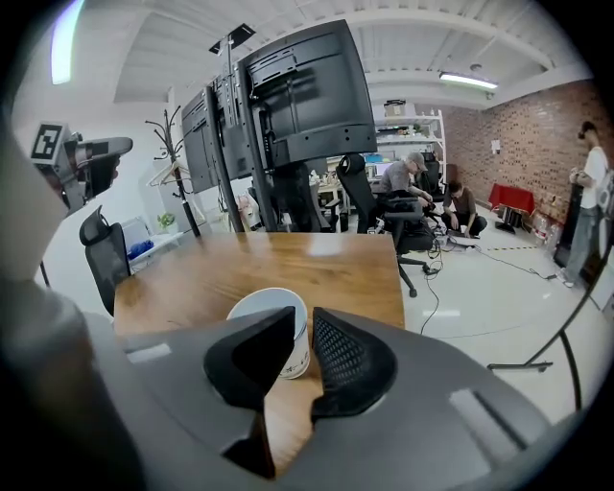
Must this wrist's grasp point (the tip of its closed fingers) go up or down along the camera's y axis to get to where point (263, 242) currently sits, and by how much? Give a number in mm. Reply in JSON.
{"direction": "up", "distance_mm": 49}

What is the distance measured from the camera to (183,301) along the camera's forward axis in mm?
254

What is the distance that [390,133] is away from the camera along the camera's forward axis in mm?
2130

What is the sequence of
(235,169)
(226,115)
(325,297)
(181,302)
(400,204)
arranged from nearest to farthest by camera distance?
1. (325,297)
2. (181,302)
3. (226,115)
4. (235,169)
5. (400,204)

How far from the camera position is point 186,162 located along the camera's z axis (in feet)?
2.676

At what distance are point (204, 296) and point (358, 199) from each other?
3.234 feet

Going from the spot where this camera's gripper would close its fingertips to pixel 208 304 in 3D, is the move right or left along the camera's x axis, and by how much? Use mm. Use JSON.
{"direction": "left", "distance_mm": 189}

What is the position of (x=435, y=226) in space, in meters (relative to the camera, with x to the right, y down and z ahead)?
(1.887, -0.207, 1.705)

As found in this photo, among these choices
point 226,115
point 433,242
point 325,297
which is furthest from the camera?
point 433,242

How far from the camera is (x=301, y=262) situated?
334 mm

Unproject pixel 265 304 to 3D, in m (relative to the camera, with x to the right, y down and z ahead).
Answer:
(-0.041, 0.063, 0.133)

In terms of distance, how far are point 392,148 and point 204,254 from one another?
10.969 feet

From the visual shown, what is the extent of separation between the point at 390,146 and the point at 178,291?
3.455 m

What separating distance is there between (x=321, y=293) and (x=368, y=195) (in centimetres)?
114.3

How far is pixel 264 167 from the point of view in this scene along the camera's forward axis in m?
0.562

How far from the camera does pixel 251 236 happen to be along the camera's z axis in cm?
56.5

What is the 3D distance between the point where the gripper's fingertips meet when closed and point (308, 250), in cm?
27.2

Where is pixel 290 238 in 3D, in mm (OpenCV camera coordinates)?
(-54, -9, 477)

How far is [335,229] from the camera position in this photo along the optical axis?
50.60 inches

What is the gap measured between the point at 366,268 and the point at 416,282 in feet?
3.653

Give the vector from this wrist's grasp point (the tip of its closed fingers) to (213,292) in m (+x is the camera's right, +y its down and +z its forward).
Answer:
(-0.198, 0.062, 0.170)

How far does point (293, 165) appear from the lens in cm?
93.8

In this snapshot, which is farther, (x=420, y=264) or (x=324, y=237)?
(x=420, y=264)

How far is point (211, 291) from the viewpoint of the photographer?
0.282 meters

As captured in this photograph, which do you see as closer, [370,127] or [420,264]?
[370,127]

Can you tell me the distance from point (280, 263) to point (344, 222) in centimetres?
193.8

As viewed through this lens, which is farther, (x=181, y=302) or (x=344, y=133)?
(x=344, y=133)
